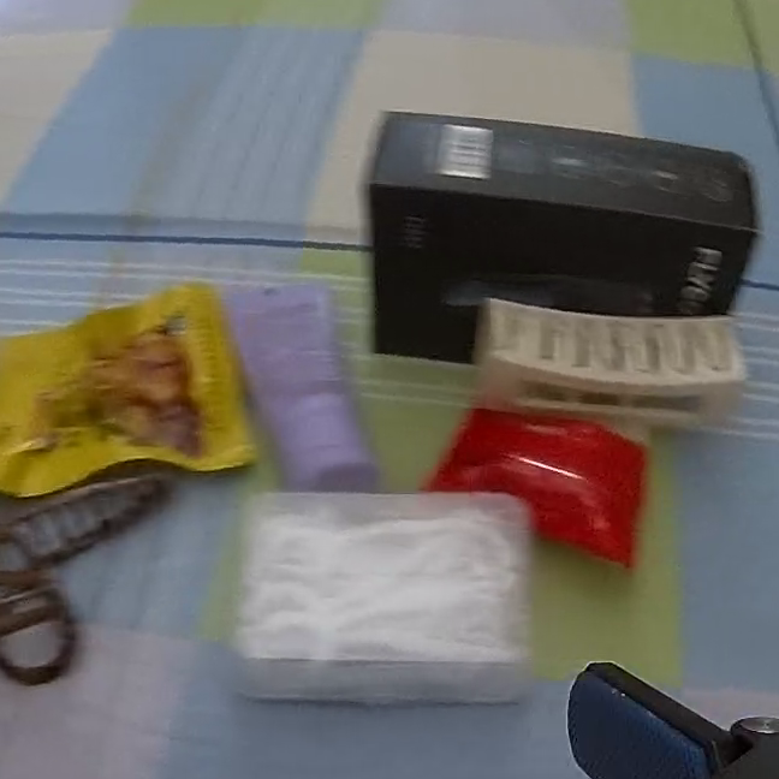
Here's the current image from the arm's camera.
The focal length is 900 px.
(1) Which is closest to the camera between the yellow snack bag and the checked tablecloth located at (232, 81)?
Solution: The yellow snack bag.
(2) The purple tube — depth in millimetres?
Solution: Approximately 288 millimeters.
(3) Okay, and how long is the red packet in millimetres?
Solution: Approximately 65 millimeters.
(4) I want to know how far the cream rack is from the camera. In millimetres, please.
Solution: Approximately 265 millimeters.
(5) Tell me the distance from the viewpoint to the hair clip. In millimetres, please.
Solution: Approximately 273 millimeters.
